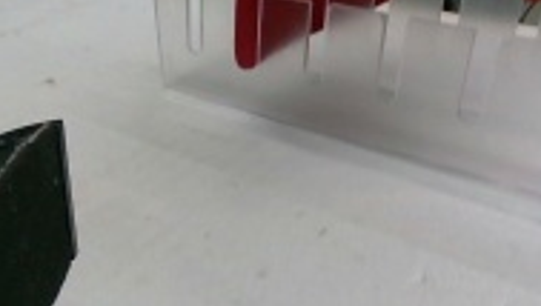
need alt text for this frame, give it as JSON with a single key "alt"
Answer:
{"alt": "Blurry close-up of a clear slotted plastic holder with a red item in it on a pale surface, with a dark gripper finger at the left edge"}
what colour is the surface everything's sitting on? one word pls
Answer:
White
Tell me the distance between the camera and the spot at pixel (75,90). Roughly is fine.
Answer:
That's 37 cm.
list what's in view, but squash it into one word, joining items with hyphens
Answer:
gripper-holder-tabletop
